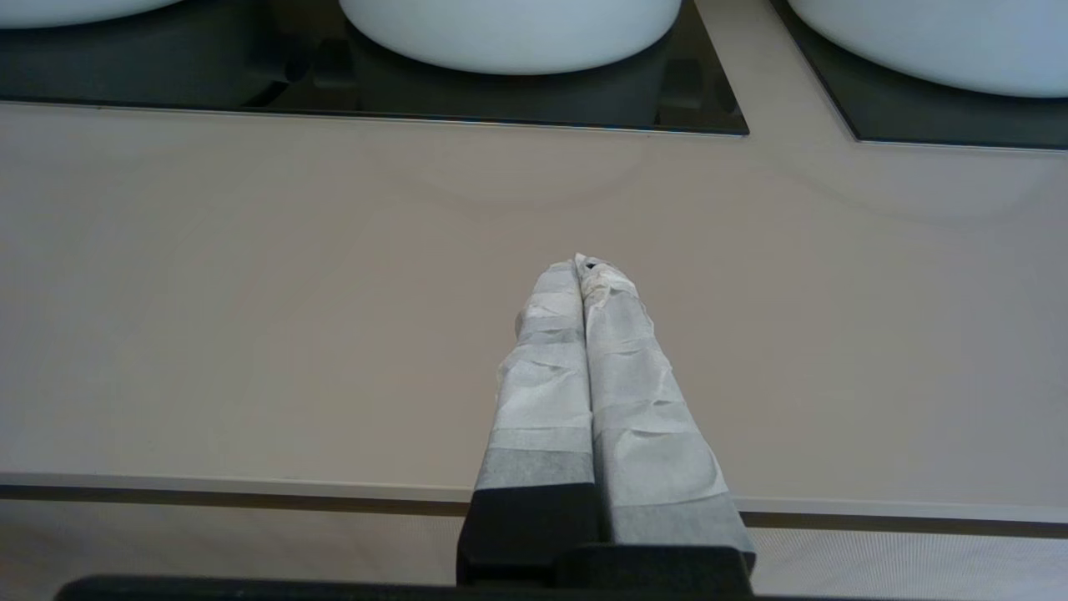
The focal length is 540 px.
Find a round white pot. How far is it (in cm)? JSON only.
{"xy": [484, 36], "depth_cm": 37.9}
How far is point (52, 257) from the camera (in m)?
0.261
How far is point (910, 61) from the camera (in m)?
0.388
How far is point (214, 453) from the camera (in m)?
0.204
